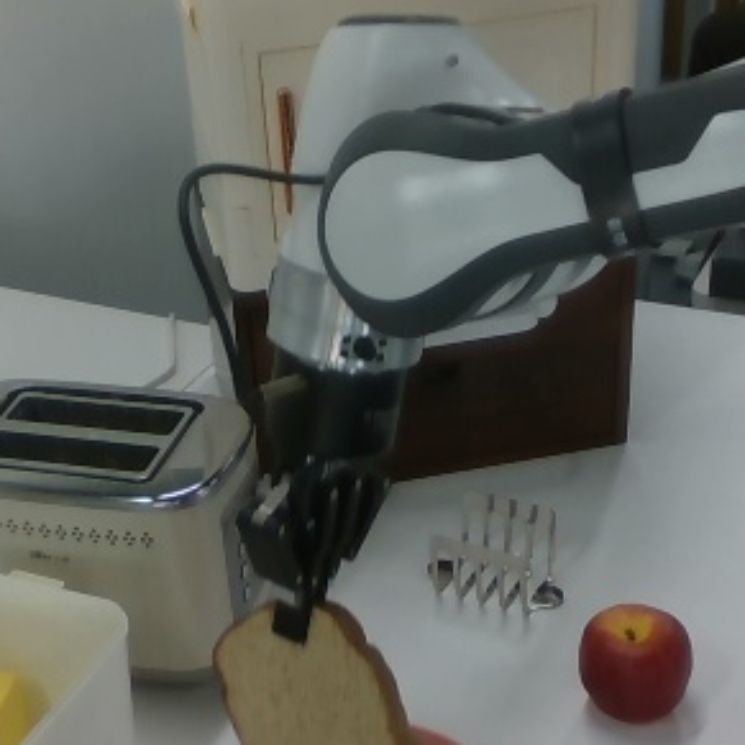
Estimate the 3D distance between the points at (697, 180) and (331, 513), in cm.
32.9
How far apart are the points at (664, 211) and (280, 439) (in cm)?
29.4
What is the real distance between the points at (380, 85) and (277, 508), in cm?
23.5
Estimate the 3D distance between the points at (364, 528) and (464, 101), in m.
0.28
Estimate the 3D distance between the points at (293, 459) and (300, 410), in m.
0.03
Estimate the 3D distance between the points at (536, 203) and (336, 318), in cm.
18.6
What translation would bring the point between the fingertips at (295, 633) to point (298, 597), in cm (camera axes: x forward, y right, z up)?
-2.7, 0.1, 2.4
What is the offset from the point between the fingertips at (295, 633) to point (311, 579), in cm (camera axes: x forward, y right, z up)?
-3.3, 0.8, 3.5
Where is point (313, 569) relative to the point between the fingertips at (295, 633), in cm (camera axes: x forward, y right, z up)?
-3.4, 1.0, 4.1
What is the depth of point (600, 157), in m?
0.64
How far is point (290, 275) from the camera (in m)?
0.83
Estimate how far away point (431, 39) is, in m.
0.78
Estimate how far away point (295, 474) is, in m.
0.86
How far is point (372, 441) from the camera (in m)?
0.86
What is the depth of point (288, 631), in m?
0.92
